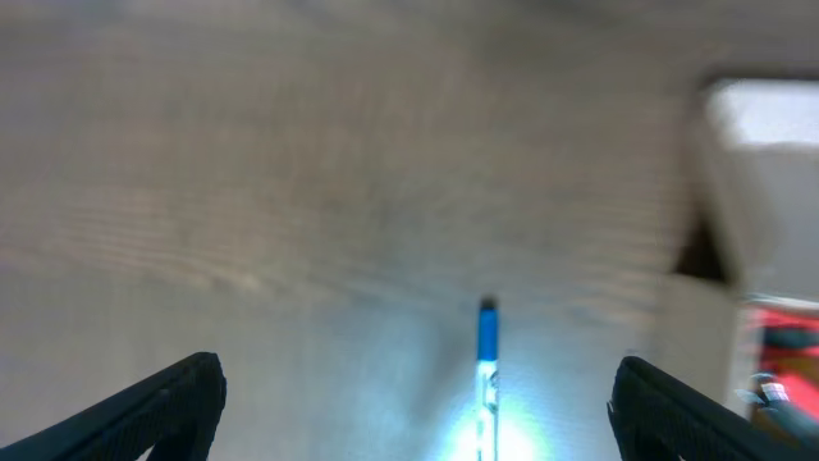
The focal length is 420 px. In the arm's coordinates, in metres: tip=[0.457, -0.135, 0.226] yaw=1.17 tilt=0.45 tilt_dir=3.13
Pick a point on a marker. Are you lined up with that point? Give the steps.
Marker: at (488, 314)
Spot straight below the gripper: (465, 261)
Offset right in the image ≈ 0.019 m
Offset up in the image ≈ -0.039 m
Image right, in the arm's axes = (cos(yaw), sin(yaw)) = (cos(1.17), sin(1.17)) = (0.390, 0.921)
Image up, in the arm's axes = (-sin(yaw), cos(yaw)) = (-0.921, 0.390)
Move = offset right × image right + offset up × image up = 0.019 × (0.390, 0.921) + (-0.039) × (-0.921, 0.390) = (0.043, 0.002) m
New position = tip + move = (0.457, -0.135) + (0.043, 0.002) = (0.500, -0.133) m
Distance to move = √(0.043² + 0.002²) = 0.043 m
Lined up (within 0.02 m)? 0.043 ≥ 0.02, so no
